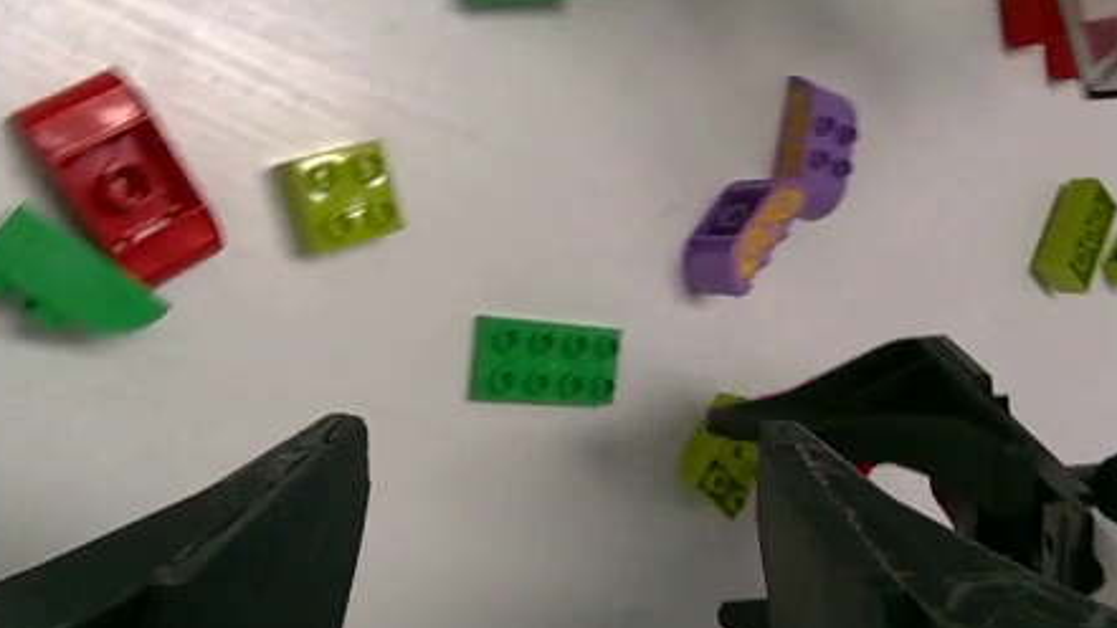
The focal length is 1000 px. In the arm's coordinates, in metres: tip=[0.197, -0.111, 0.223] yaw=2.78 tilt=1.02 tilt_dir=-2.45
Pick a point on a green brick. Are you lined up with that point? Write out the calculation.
Green brick: at (525, 358)
Where the gripper would land if lowered vertically: (168, 353)
Offset right in the image ≈ 0.130 m
Offset up in the image ≈ -0.007 m
Image right, in the arm's axes = (cos(yaw), sin(yaw)) = (cos(2.78), sin(2.78)) = (-0.935, 0.354)
Image up, in the arm's axes = (-sin(yaw), cos(yaw)) = (-0.354, -0.935)
Move = offset right × image right + offset up × image up = 0.130 × (-0.935, 0.354) + (-0.007) × (-0.354, -0.935) = (-0.119, 0.053) m
New position = tip + move = (0.197, -0.111) + (-0.119, 0.053) = (0.078, -0.058) m
Distance to move = √((-0.119)² + 0.053²) = 0.130 m
Lined up (within 0.02 m)? 0.130 ≥ 0.02, so no
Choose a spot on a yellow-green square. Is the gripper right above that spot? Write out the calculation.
Yellow-green square: at (340, 191)
Where the gripper would land if lowered vertically: (168, 353)
Offset right in the image ≈ 0.049 m
Offset up in the image ≈ 0.053 m
Image right, in the arm's axes = (cos(yaw), sin(yaw)) = (cos(2.78), sin(2.78)) = (-0.935, 0.354)
Image up, in the arm's axes = (-sin(yaw), cos(yaw)) = (-0.354, -0.935)
Move = offset right × image right + offset up × image up = 0.049 × (-0.935, 0.354) + 0.053 × (-0.354, -0.935) = (-0.065, -0.032) m
New position = tip + move = (0.197, -0.111) + (-0.065, -0.032) = (0.132, -0.143) m
Distance to move = √((-0.065)² + (-0.032)²) = 0.072 m
Lined up (within 0.02 m)? 0.072 ≥ 0.02, so no
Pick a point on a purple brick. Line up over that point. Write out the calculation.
Purple brick: at (819, 117)
Where the gripper would land if lowered vertically: (168, 353)
Offset right in the image ≈ 0.276 m
Offset up in the image ≈ 0.098 m
Image right, in the arm's axes = (cos(yaw), sin(yaw)) = (cos(2.78), sin(2.78)) = (-0.935, 0.354)
Image up, in the arm's axes = (-sin(yaw), cos(yaw)) = (-0.354, -0.935)
Move = offset right × image right + offset up × image up = 0.276 × (-0.935, 0.354) + 0.098 × (-0.354, -0.935) = (-0.293, 0.006) m
New position = tip + move = (0.197, -0.111) + (-0.293, 0.006) = (-0.096, -0.105) m
Distance to move = √((-0.293)² + 0.006²) = 0.293 m
Already lined up (within 0.02 m)? 0.293 ≥ 0.02, so no
